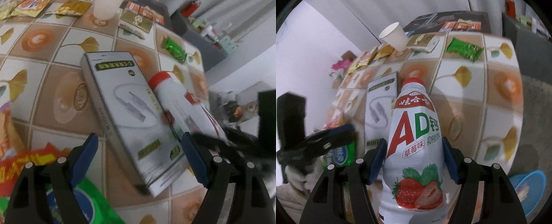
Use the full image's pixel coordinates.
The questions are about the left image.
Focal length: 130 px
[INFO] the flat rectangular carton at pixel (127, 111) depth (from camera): 15 centimeters
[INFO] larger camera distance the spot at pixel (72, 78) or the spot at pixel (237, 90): The spot at pixel (237, 90)
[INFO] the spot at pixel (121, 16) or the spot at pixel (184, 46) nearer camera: The spot at pixel (121, 16)
